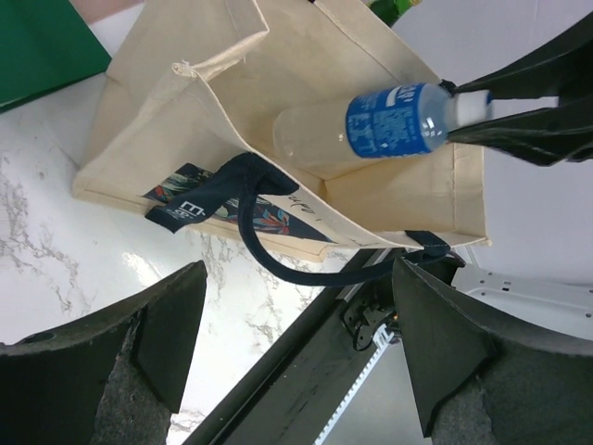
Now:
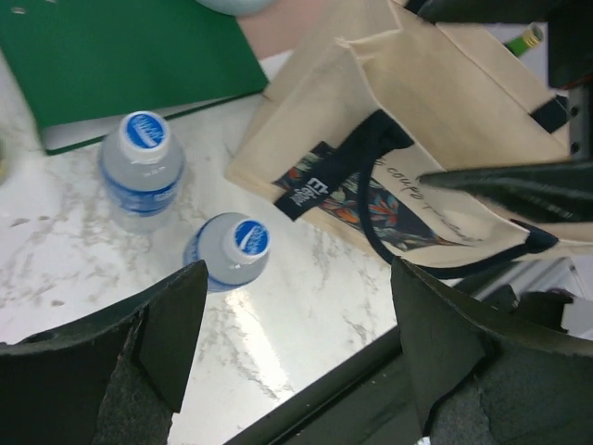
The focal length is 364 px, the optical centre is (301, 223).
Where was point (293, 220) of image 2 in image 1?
[173, 232]
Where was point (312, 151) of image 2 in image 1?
[178, 172]
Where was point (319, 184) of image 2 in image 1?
[194, 207]
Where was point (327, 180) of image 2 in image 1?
[203, 203]
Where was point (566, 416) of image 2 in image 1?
on the gripper
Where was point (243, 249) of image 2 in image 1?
hidden
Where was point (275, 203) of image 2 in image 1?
[146, 215]
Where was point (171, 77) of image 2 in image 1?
out of view
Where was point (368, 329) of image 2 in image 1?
[273, 326]
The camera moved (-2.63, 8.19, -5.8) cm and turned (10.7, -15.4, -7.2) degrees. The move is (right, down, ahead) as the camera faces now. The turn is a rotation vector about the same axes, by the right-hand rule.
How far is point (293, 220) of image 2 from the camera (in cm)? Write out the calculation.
Match in image 1: (173, 232)
Lens distortion: small
Corrected for the turn = (173, 232) rotated by (-10.7, 15.4, 7.2) degrees = (270, 289)
Disparity in y = 289 - 220 = 69 px
Pixels from centre = 289 - 223 = 66 px
Depth = (focal length · move down - pixels from centre · move ahead) / disparity = (364 · 8.19 - 66 · (-5.8)) / 69 = (2981.16 - (-382.8)) / 69 = 3363.96 / 69 = 48.8 cm
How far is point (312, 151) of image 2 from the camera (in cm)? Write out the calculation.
Match in image 1: (178, 172)
Lens distortion: small
Corrected for the turn = (178, 172) rotated by (-10.7, 15.4, 7.2) degrees = (284, 233)
Disparity in y = 233 - 151 = 82 px
Pixels from centre = 233 - 223 = 10 px
Depth = (focal length · move down - pixels from centre · move ahead) / disparity = (364 · 8.19 - 10 · (-5.8)) / 82 = (2981.16 - (-58)) / 82 = 3039.16 / 82 = 37.1 cm
